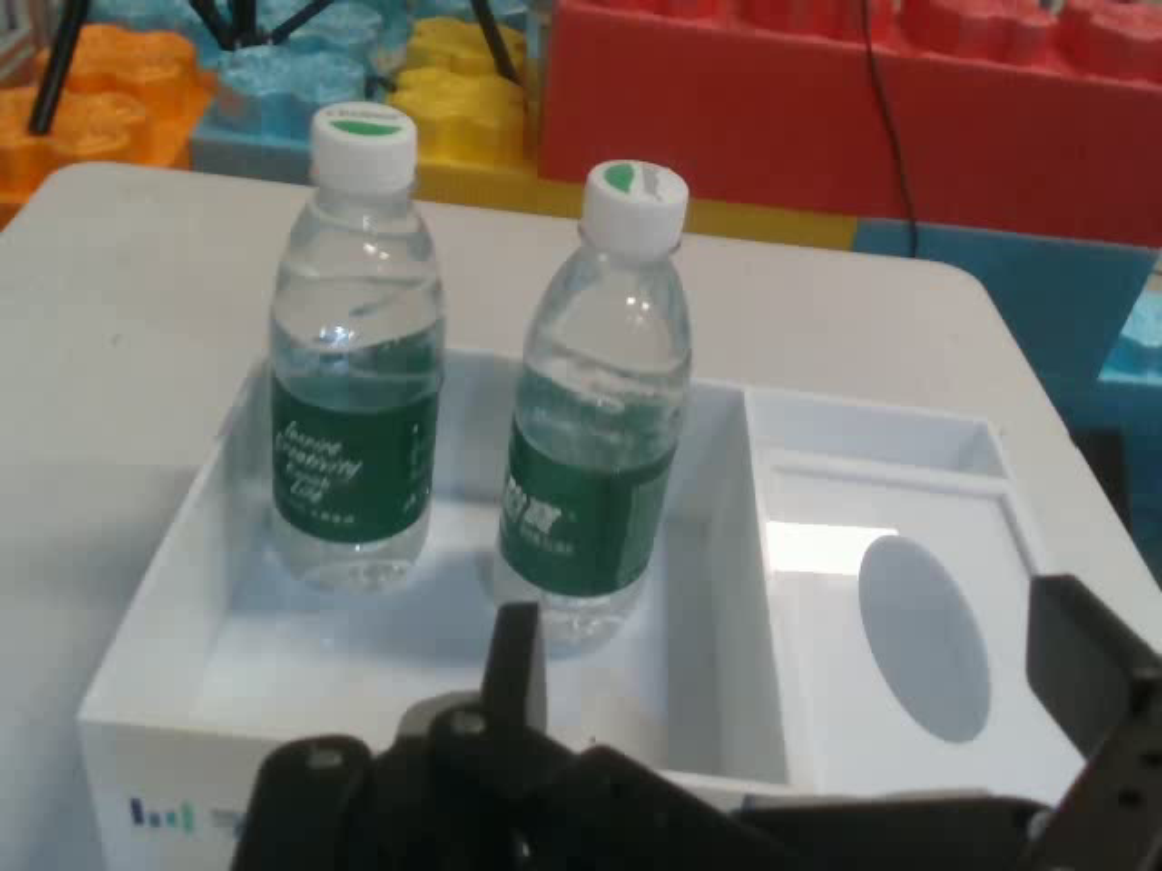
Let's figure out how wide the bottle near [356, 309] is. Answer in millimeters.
Approximately 58 millimetres
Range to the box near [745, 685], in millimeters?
Approximately 374 millimetres
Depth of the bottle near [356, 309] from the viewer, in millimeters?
Approximately 355 millimetres
